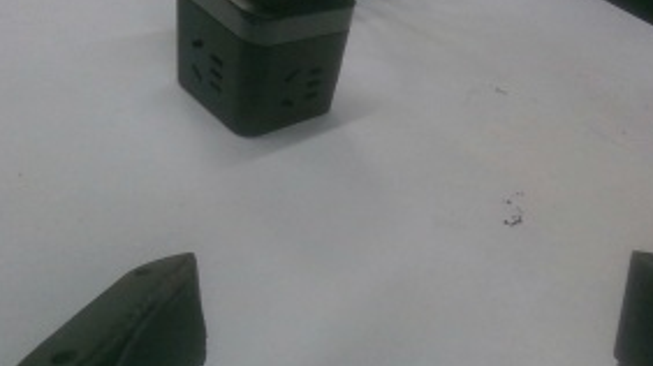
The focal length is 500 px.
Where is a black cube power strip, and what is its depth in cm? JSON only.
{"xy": [265, 17], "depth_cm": 18.9}
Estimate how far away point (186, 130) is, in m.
0.22
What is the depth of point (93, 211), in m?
0.17
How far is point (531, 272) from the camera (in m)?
0.21
